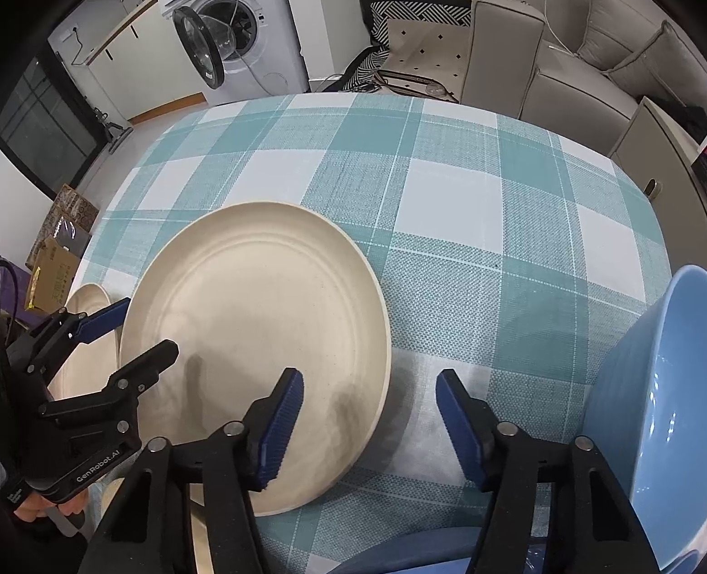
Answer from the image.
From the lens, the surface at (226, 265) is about 19.1 cm away.
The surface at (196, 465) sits 5.9 cm from the camera.
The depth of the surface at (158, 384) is 16.3 cm.
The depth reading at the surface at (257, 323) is 17.4 cm.
